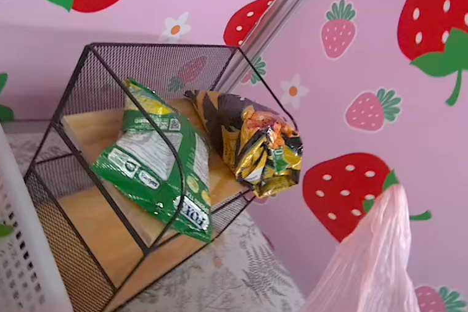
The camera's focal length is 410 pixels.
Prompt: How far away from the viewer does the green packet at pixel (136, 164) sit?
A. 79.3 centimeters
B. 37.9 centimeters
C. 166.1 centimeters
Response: B

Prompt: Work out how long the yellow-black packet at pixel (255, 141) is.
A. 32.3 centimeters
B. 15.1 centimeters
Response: B

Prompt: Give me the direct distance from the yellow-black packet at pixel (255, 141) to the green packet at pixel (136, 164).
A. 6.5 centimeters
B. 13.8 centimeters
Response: B

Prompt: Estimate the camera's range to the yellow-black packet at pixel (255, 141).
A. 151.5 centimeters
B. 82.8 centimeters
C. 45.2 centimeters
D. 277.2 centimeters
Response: C

